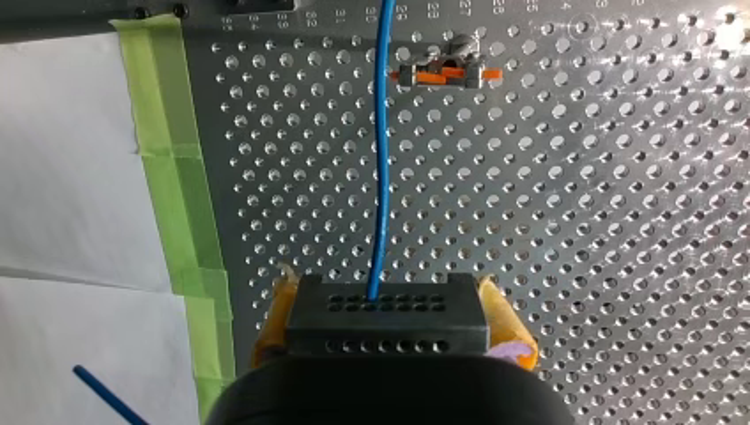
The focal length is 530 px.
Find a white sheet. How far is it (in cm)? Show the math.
Pixel: (78, 234)
Opposite edges: (84, 38), (84, 280)
Size in pixels = 280 − 38 = 242 px
True size ≈ 20.5 cm
Distance from the camera = focal length × true size ÷ size in pixels = 530 × 20.5 ÷ 242 = 44.9 cm
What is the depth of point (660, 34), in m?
0.316
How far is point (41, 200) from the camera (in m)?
0.447
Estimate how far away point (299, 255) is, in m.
0.415
